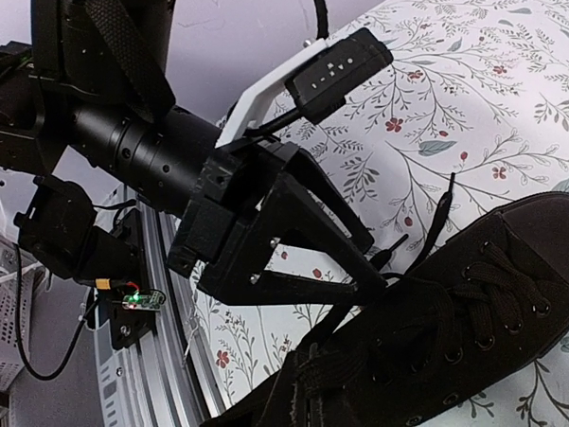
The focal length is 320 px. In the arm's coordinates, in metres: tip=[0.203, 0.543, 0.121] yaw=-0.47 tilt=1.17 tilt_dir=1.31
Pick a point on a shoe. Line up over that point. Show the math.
Shoe: at (480, 309)
Where the gripper would land: (358, 377)
Offset right in the image ≈ 0.059 m
Offset up in the image ≈ 0.021 m
Image right, in the arm's axes = (cos(yaw), sin(yaw)) = (cos(-0.47), sin(-0.47)) = (0.892, -0.453)
Image up, in the arm's axes = (-sin(yaw), cos(yaw)) = (0.453, 0.892)
Move = offset right · image right + offset up · image up = 0.059 · (0.892, -0.453) + 0.021 · (0.453, 0.892) = (0.062, -0.008) m
Target = tip + move = (0.203, 0.543) + (0.062, -0.008) = (0.265, 0.535) m
Distance to move = √(0.062² + (-0.008)²) = 0.063 m
Lined up before moving (within 0.02 m)? 0.063 ≥ 0.02, so no
